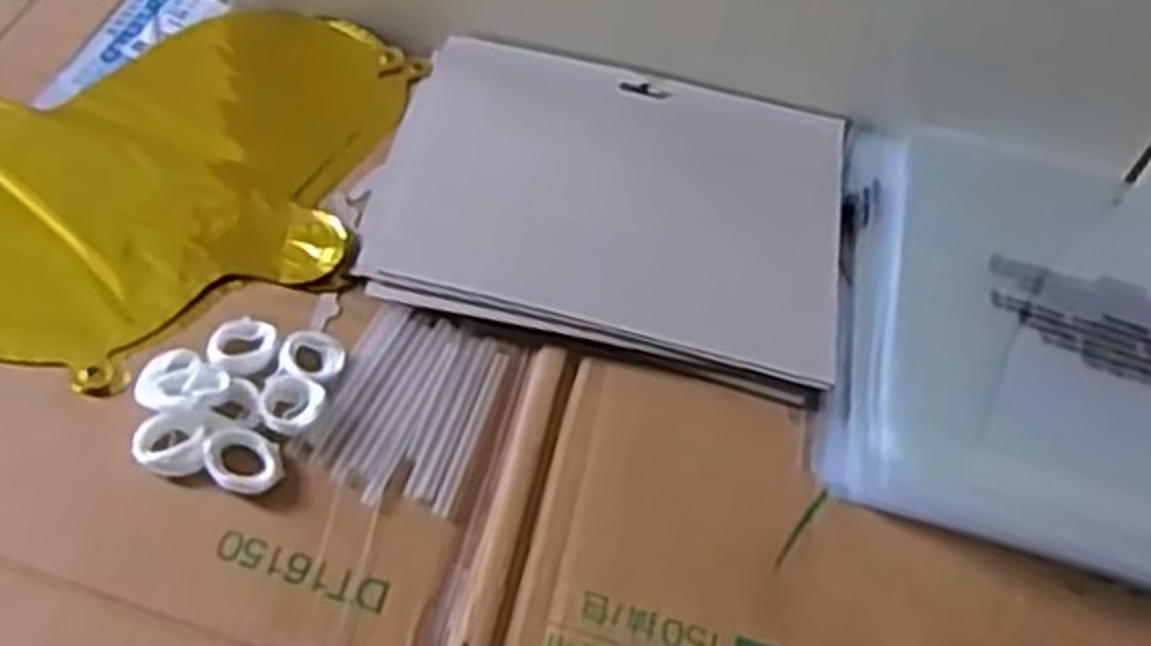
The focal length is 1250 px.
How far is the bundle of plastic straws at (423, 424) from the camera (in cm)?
49.4
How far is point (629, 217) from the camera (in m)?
0.561
